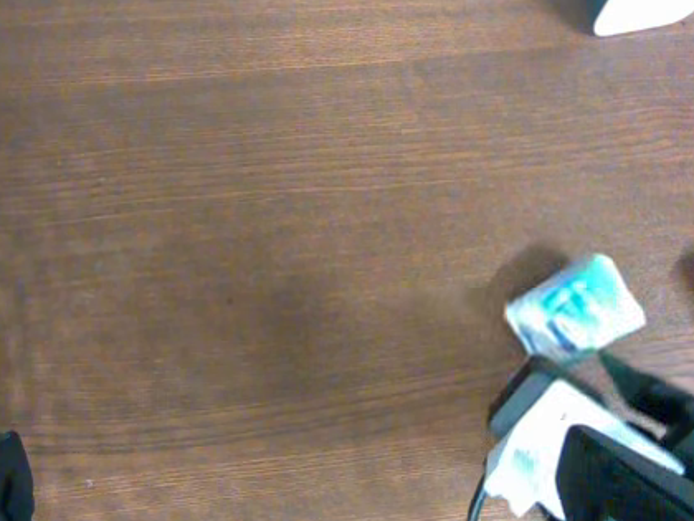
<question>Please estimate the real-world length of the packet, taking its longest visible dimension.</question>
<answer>About 77 millimetres.</answer>
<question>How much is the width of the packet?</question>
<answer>Roughly 54 millimetres.</answer>
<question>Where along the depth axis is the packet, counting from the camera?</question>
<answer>About 346 millimetres from the camera.</answer>
